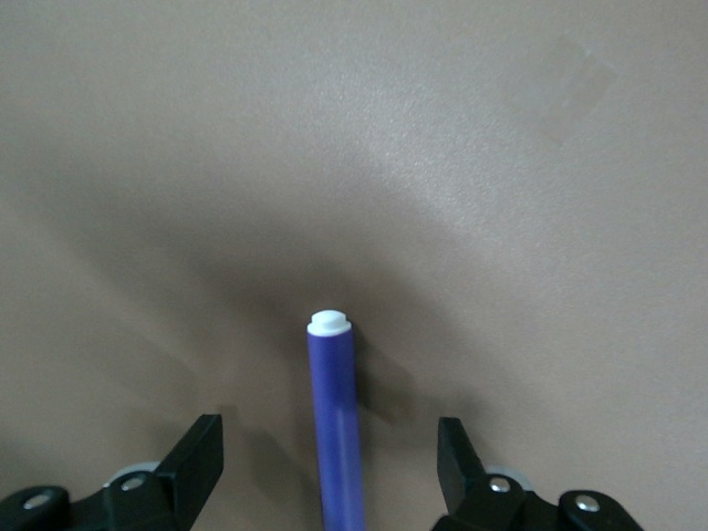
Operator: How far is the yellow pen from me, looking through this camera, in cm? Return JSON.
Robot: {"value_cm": null}
Operator: Tell me how far into the scene the purple pen sits, measured from the camera. Report lengths in cm. Return JSON.
Robot: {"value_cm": 15.0}
